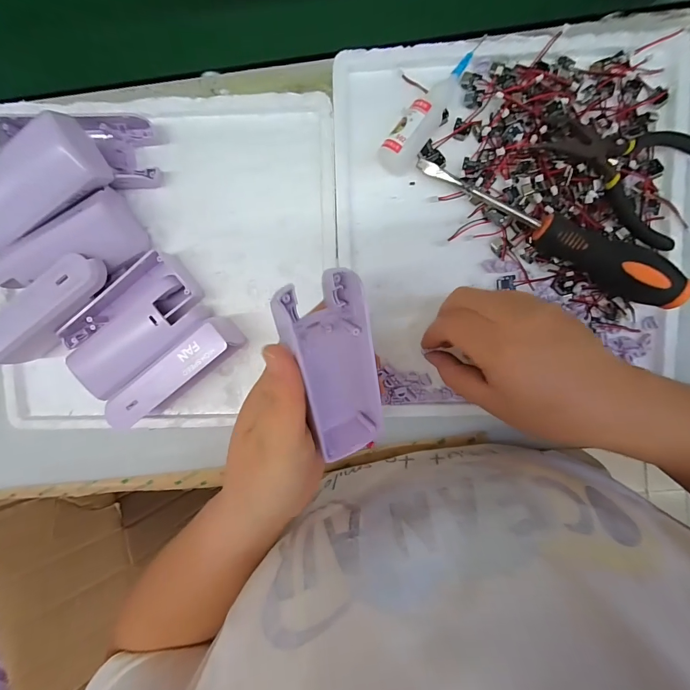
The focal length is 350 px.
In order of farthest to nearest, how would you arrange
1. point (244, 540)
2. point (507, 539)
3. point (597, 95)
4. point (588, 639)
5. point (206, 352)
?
point (597, 95), point (206, 352), point (244, 540), point (507, 539), point (588, 639)

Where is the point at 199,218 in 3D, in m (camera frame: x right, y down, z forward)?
(-0.116, -0.100, 0.270)

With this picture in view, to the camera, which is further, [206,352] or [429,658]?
[206,352]

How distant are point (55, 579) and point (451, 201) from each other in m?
0.542

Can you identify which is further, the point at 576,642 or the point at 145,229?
the point at 145,229

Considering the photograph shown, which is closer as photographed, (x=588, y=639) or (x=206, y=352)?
(x=588, y=639)

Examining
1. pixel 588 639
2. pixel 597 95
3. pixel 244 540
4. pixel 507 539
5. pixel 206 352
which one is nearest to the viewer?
pixel 588 639

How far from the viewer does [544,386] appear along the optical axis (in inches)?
7.64

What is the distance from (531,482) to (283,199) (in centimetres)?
25.6

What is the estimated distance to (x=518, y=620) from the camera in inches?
6.13

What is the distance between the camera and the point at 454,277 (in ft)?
0.902

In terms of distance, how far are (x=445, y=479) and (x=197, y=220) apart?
26.1 centimetres

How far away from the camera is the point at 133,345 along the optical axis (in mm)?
248

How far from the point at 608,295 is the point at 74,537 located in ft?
1.916

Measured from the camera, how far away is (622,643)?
0.141 metres

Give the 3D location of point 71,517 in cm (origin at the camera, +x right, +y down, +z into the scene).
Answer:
(-31.9, 20.1, 38.4)

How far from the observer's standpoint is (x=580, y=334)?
21.4 centimetres

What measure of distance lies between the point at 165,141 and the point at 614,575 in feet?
1.270

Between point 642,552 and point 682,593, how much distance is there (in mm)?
18

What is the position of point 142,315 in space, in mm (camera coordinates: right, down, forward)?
(-149, -22, 247)

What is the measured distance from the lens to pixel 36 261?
234 mm

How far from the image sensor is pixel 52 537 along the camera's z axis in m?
0.364

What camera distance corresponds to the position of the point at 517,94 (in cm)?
25.5
